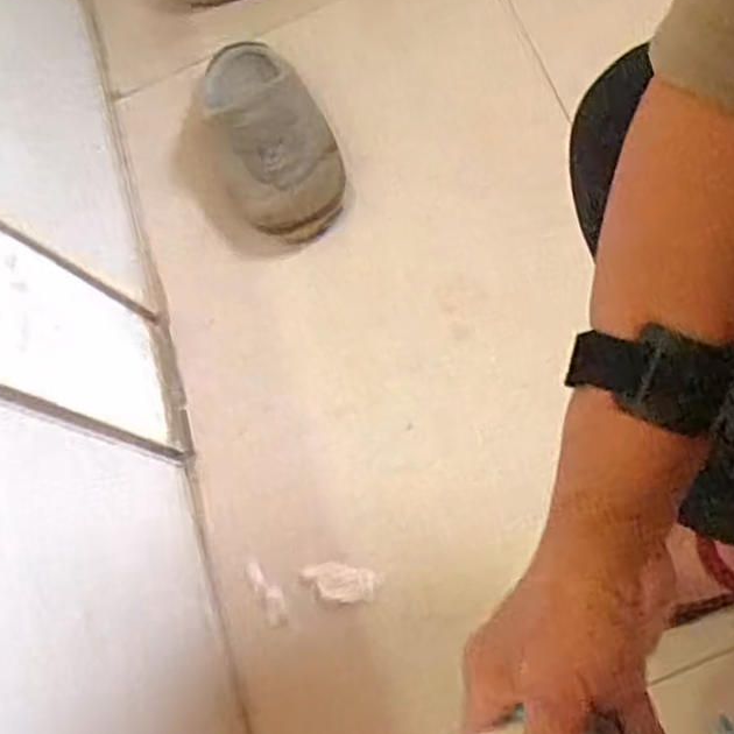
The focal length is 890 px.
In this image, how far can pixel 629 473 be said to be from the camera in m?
0.324

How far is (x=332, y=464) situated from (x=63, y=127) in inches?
24.01

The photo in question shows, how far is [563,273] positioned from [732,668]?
0.377 metres

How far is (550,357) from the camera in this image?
821 millimetres

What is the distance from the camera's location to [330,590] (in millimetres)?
811

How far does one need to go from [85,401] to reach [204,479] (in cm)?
15.8

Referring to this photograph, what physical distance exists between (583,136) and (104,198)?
94.8 centimetres

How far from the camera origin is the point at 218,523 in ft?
2.879

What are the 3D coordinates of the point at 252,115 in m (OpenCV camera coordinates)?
(-0.113, -0.255, 0.909)

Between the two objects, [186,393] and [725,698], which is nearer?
[725,698]

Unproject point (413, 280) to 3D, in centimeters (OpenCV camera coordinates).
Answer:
(4.7, -8.6, 87.4)

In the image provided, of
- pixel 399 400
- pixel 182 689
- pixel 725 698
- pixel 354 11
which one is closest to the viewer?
pixel 725 698

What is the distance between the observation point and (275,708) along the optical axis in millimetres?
784

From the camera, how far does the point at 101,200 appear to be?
1251 millimetres

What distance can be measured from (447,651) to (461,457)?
16.2 cm

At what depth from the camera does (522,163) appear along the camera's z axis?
0.898m

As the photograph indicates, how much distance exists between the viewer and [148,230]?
3.286 feet

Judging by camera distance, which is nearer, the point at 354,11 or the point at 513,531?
the point at 513,531

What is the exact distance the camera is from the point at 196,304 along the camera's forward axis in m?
0.946

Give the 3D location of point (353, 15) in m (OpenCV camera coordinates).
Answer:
(-0.016, -0.400, 0.994)

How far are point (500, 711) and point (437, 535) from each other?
44.1 cm

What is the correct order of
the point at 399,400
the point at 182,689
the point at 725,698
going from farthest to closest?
the point at 399,400
the point at 182,689
the point at 725,698

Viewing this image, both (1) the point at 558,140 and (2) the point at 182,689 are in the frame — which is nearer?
(2) the point at 182,689
